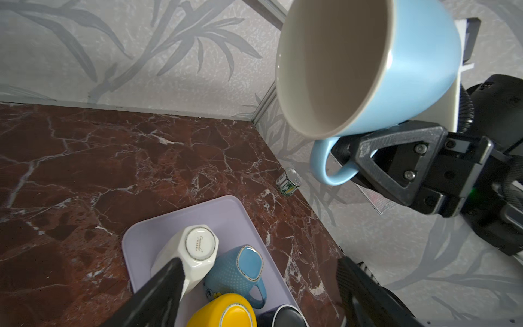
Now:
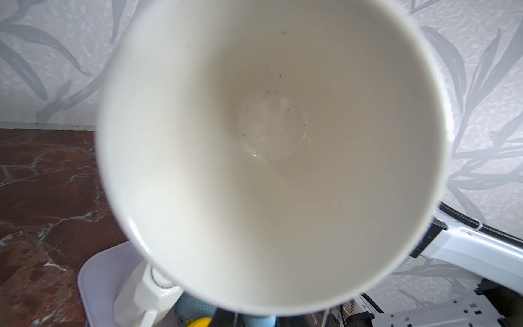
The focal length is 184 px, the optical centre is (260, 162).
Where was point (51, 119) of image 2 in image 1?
[100, 100]
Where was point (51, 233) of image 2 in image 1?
[100, 200]
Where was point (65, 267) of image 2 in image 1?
[111, 231]
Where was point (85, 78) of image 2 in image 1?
[128, 61]
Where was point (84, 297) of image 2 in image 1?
[127, 259]
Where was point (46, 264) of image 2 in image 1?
[96, 227]
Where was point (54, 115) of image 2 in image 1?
[102, 96]
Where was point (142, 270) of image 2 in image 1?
[178, 241]
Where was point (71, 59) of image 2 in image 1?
[117, 42]
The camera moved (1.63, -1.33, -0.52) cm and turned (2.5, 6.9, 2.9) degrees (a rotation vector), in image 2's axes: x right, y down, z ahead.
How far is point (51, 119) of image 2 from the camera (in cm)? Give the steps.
Same point in image 1: (100, 100)
Lens distortion: small
With the camera's turn undone = (100, 100) rotated by (-2.5, -6.9, -2.9) degrees = (56, 111)
Disparity in y = 111 - 119 = -8 px, too small to triangulate
Estimated depth ≈ 42.5 cm
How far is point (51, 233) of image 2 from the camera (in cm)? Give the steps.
Same point in image 1: (100, 200)
Lens distortion: small
With the camera's turn undone = (100, 200) rotated by (-2.5, -6.9, -2.9) degrees = (57, 224)
Disparity in y = 224 - 233 = -9 px, too small to triangulate
Estimated depth ≈ 29.7 cm
